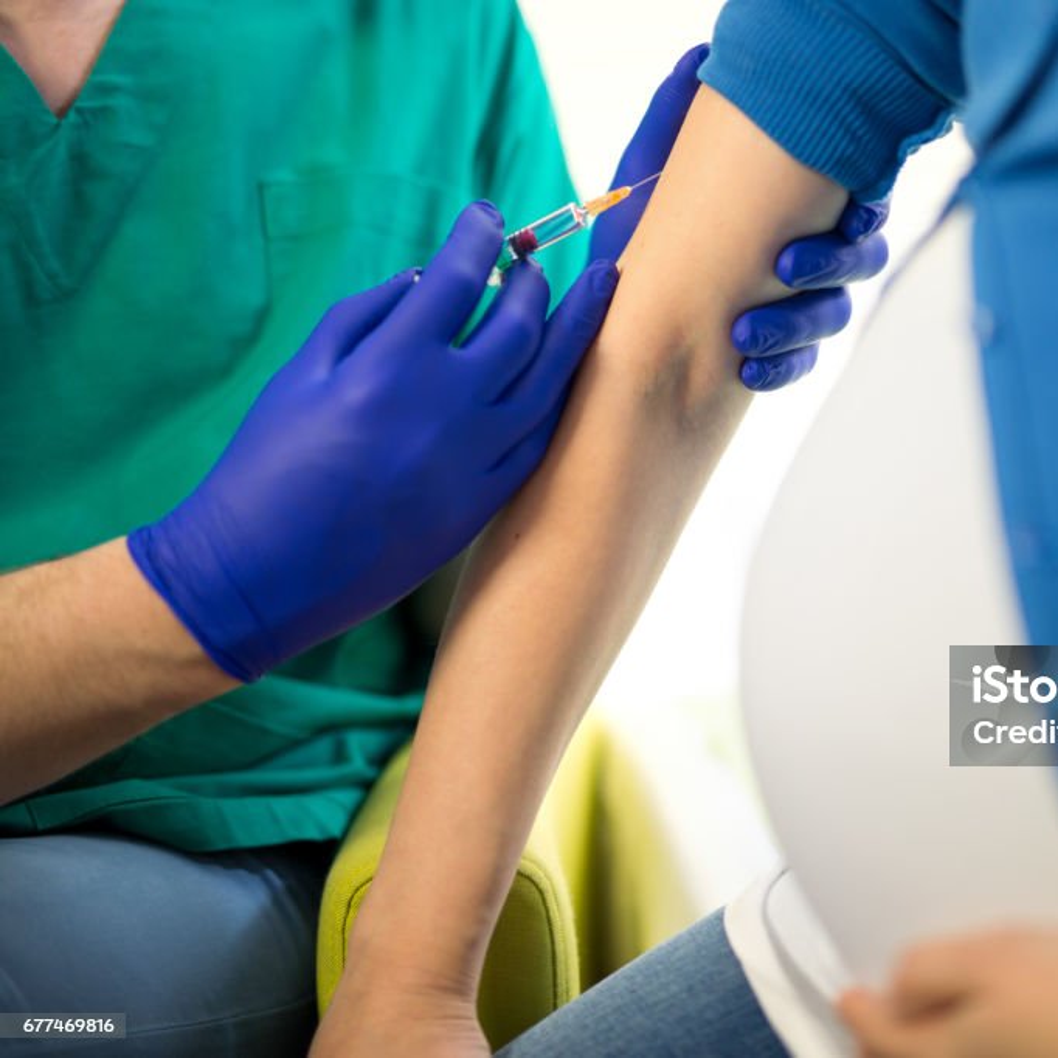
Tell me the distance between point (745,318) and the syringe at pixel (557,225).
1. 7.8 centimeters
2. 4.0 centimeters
1. 7.8 centimeters

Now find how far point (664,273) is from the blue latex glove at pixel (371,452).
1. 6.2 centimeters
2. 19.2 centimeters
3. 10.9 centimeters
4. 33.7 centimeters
3. 10.9 centimeters

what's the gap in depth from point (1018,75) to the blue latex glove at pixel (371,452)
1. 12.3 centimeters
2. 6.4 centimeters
1. 12.3 centimeters

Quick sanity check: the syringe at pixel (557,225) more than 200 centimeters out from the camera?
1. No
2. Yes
1. No

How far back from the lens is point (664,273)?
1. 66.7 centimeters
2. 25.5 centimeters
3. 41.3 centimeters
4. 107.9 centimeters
1. 66.7 centimeters

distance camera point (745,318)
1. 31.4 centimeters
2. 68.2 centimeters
2. 68.2 centimeters

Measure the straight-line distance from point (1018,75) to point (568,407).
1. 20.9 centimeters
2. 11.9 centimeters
1. 20.9 centimeters

